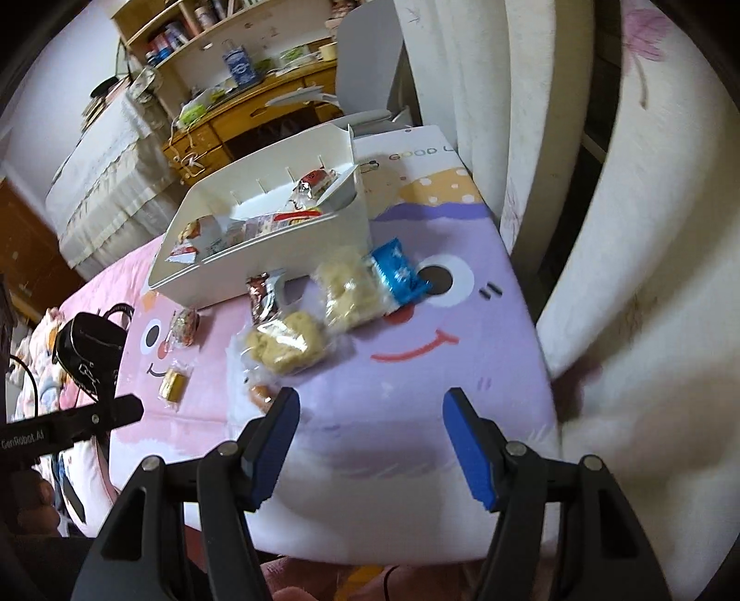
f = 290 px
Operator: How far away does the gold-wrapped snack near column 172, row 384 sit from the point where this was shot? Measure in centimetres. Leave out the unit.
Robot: 31.0
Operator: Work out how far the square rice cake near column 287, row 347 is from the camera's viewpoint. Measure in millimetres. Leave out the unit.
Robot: 269
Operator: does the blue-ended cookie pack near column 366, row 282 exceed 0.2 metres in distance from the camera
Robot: yes
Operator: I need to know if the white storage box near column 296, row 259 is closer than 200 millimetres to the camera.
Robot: no
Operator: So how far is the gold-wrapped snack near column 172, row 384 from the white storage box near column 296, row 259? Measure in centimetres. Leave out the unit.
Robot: 24.3
